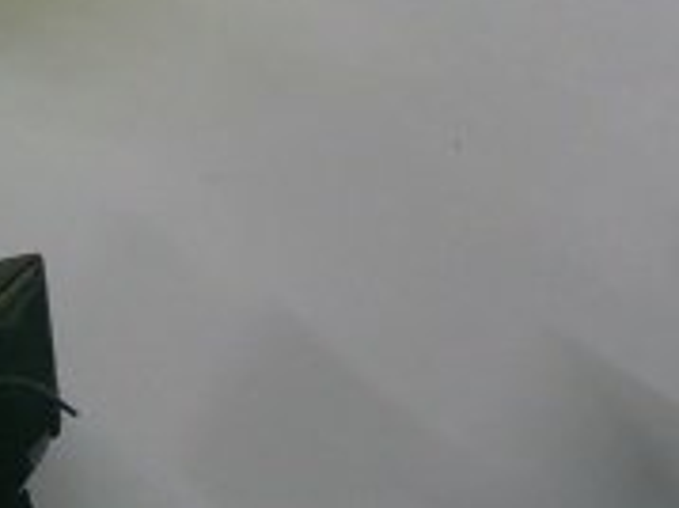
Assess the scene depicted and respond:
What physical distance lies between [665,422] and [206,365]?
0.07 metres

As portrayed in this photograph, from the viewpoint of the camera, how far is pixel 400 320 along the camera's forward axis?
0.419ft

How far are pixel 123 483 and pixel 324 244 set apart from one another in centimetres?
4.7

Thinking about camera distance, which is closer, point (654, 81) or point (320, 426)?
point (320, 426)

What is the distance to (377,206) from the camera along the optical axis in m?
0.14

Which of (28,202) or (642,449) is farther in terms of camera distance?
(28,202)

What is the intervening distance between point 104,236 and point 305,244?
0.03 m

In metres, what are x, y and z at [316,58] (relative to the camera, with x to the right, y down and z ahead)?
(-0.004, -0.035, 0.149)

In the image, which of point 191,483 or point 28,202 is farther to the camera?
point 28,202

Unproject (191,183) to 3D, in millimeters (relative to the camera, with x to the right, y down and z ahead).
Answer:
(-25, -12, 139)

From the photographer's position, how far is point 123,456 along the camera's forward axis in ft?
0.39

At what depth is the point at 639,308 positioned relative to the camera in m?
0.13

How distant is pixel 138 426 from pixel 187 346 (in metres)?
0.01

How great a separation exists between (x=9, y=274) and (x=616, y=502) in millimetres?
85

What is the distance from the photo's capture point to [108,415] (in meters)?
0.12

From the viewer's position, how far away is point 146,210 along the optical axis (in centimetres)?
13.7

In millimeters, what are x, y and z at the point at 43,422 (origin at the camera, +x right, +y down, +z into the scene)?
(-33, 19, 92)

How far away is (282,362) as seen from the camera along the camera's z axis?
12.6cm

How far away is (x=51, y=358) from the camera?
3.72 inches

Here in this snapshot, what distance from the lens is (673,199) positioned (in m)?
0.14

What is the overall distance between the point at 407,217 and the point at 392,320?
1.8cm
